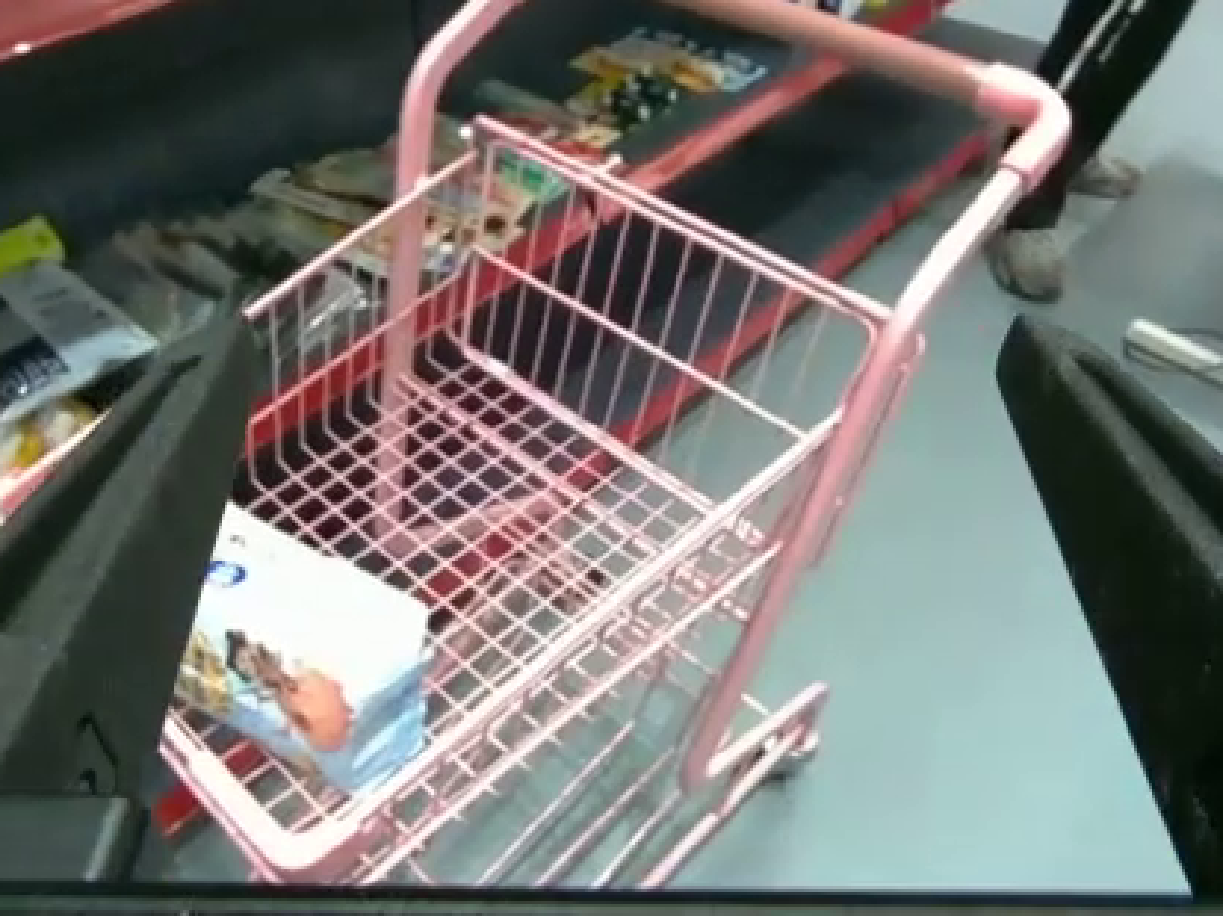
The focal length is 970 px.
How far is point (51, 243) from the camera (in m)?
0.942
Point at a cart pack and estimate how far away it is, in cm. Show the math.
Position in the image: (302, 651)
Endpoints: (265, 746), (354, 569)
Apparent size = sqrt((354 - 265)^2 + (746 - 569)^2) = 198 px
Physical size ≈ 11.4 cm
Distance from the camera = focal length * physical size / apparent size = 970 * 11.4 / 198 = 55.8 cm
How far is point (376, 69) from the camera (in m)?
1.189
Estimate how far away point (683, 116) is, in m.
1.277
